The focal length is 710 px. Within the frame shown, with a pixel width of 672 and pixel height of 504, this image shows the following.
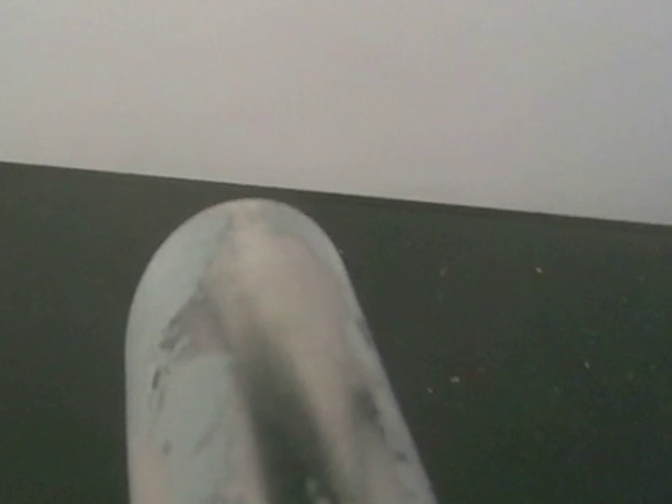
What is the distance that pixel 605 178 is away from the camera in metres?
0.60

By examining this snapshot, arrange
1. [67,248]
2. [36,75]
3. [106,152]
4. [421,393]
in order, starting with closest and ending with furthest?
[421,393]
[67,248]
[36,75]
[106,152]

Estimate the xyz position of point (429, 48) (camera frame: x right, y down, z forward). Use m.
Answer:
(0.067, -0.148, 0.521)

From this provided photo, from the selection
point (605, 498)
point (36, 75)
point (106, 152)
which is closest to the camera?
point (605, 498)

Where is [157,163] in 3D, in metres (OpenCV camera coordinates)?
(-0.148, -0.073, 0.572)

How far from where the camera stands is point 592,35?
0.52m

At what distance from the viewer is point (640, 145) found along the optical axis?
58.2cm

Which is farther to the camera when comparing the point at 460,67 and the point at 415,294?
the point at 460,67

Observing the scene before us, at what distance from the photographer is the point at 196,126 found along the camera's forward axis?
1.809 feet

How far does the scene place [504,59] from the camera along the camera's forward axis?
0.53 m

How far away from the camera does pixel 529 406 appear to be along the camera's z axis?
1.423ft

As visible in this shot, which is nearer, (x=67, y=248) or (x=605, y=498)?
(x=605, y=498)

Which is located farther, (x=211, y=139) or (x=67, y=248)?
(x=211, y=139)

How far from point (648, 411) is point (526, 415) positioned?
0.08 metres

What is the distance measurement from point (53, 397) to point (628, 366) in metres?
0.36

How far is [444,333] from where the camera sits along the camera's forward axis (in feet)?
1.55

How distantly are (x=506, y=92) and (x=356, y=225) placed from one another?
0.492 ft

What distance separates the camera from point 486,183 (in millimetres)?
598

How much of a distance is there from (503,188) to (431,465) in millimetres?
283

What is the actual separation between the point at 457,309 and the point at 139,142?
0.28 metres

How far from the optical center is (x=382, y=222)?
55.7 centimetres

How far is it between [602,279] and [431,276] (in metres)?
0.13

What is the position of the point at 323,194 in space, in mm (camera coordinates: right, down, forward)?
(-11, -47, 580)
